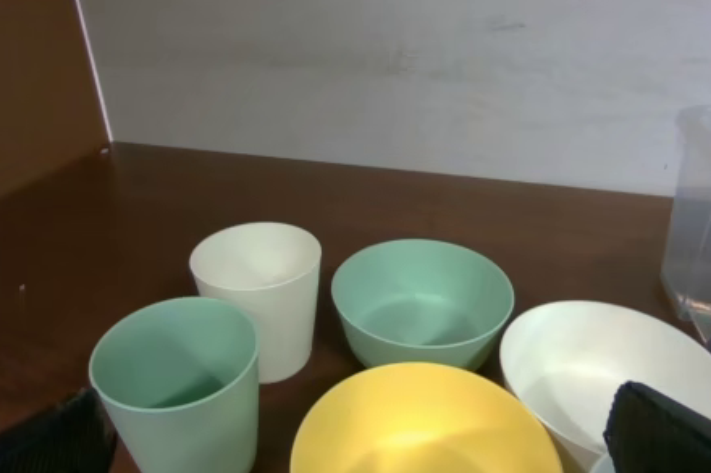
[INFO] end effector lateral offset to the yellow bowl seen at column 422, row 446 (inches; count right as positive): 1.2
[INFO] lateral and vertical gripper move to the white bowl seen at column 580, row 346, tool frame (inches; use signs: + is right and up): [5.5, -5.8]
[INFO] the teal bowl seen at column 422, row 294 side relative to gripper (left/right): right
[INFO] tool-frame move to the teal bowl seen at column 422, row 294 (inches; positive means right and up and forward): [1.7, -6.1, 10.8]
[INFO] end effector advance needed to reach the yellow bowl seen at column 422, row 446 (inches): 5.3
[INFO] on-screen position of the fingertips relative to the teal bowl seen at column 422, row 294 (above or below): below
